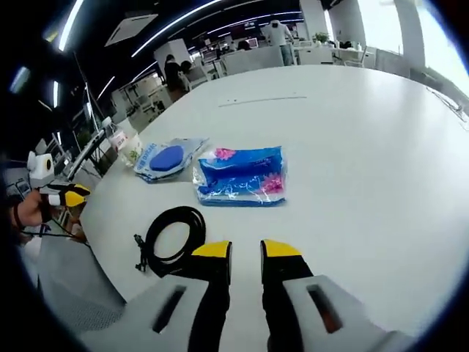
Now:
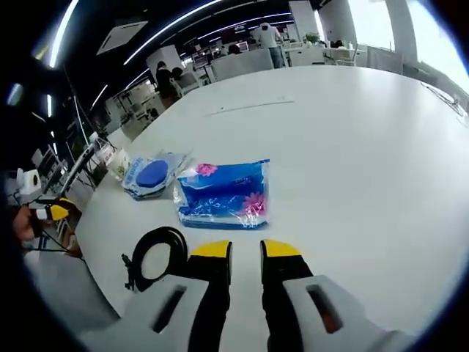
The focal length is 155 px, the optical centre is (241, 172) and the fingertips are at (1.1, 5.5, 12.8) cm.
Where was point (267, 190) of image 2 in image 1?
[286, 171]
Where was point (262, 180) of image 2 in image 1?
[281, 161]
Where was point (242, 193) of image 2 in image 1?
[262, 174]
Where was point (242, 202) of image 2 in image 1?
[261, 182]
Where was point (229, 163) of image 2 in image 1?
[247, 149]
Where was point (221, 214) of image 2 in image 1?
[240, 192]
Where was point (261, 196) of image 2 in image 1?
[279, 176]
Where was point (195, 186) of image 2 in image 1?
[216, 167]
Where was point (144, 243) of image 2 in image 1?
[159, 223]
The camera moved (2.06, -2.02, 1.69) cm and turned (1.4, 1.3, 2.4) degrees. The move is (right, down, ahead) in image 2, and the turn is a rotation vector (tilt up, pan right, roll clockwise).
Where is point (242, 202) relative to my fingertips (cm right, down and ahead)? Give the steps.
In image 1: (261, 182)
Lens distortion: small
Corrected for the turn = (261, 182) rotated by (-1.4, -1.3, -2.4) degrees = (258, 185)
Disparity in y = 185 - 202 = -17 px
Pixels from centre = 185 - 172 = 13 px
Depth = (focal length × move down - pixels from centre × move ahead) / disparity = (155 × (-2.02) - 13 × 1.69) / (-17) = (-313.1 - 21.97) / (-17) = -335.07 / (-17) = 19.7 cm
Right of the camera ≈ 0.2 cm
Down from the camera ≈ 4.0 cm
From the fingertips = (right, down, depth) - fingertips = (0.2, 4.0, 19.7) - (1.1, 5.5, 12.8) = (-0.9, -1.5, 6.9) cm
Is that point where the fingertips would close? no
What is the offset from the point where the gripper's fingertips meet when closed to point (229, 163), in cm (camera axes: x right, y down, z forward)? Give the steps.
In image 1: (247, 149)
Lens distortion: too large to triangulate
Depth ≈ 26.6 cm
Right of the camera ≈ -2.0 cm
Down from the camera ≈ -1.4 cm
From the fingertips = (right, down, depth) - fingertips = (-2.0, -1.4, 26.6) - (1.1, 5.5, 12.8) = (-3.1, -6.9, 13.8) cm
Is that point where the fingertips would close? no
